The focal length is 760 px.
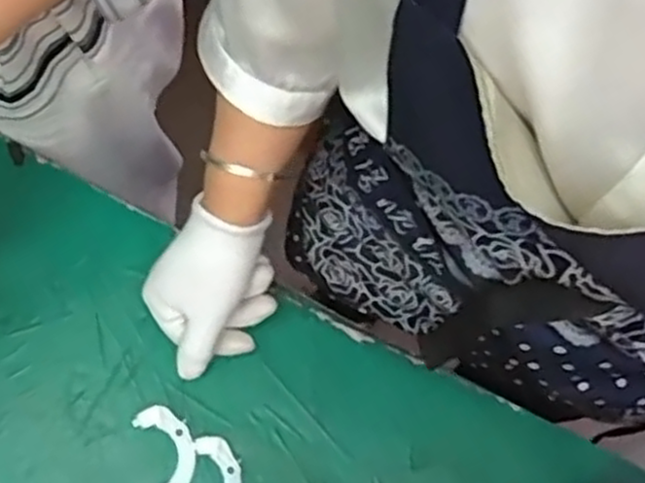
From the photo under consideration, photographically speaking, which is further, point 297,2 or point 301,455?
point 301,455

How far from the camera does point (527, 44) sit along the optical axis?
0.25m

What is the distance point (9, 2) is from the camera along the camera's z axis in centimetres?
35.7

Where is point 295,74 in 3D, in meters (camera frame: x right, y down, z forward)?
(-0.016, -0.093, 0.426)

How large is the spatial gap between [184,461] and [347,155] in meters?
0.24

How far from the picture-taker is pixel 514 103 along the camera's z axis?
26.8cm

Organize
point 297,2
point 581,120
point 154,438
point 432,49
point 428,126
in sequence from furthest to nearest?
point 154,438 > point 297,2 > point 428,126 > point 432,49 > point 581,120

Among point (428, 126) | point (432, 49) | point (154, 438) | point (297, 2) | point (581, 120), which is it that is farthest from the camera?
point (154, 438)

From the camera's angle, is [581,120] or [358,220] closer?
[581,120]

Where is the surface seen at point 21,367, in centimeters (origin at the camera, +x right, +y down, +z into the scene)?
(-22.0, 9.3, 53.4)

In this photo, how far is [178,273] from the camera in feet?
1.69

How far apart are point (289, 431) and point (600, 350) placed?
21.6 centimetres

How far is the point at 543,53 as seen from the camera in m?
0.24

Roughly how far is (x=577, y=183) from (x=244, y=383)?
1.121ft

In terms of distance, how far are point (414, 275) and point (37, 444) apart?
11.57 inches

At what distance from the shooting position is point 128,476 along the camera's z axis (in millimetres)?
520

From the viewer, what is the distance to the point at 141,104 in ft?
2.09

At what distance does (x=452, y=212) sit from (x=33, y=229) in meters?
0.35

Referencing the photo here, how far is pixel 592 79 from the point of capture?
0.24 m

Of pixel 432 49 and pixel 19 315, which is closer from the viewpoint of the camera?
pixel 432 49

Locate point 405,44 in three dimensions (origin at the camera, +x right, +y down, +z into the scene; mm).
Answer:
(30, -75, 298)

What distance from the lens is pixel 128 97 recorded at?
0.61m

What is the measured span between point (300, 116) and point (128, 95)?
8.44 inches
